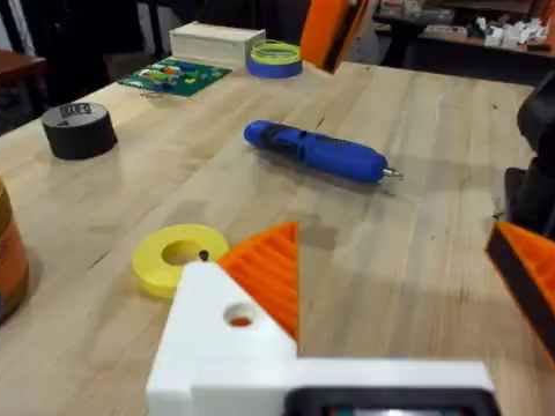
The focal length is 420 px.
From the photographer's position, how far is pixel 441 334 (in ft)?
1.137

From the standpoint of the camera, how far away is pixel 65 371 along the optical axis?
322 mm

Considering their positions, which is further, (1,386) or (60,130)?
(60,130)

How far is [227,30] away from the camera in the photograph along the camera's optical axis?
95.9 cm

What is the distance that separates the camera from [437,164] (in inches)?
22.76

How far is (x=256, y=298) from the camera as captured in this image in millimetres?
143

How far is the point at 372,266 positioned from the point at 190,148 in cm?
32.9

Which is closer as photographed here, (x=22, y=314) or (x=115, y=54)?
(x=22, y=314)

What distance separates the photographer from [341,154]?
1.719 feet

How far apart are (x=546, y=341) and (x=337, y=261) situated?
0.861 feet

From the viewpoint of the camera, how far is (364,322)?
356 mm

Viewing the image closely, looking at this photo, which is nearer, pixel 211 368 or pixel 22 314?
pixel 211 368

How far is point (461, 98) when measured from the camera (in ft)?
2.578

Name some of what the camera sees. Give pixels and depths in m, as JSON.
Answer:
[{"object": "black tape roll", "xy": [80, 128], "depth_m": 0.568}]

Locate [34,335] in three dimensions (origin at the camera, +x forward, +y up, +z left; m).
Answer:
(0.349, -0.104, 0.197)

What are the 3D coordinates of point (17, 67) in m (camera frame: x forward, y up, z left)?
(1.428, 0.463, 0.854)

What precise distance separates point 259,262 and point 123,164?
464 mm

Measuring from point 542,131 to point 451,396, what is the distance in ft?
1.181
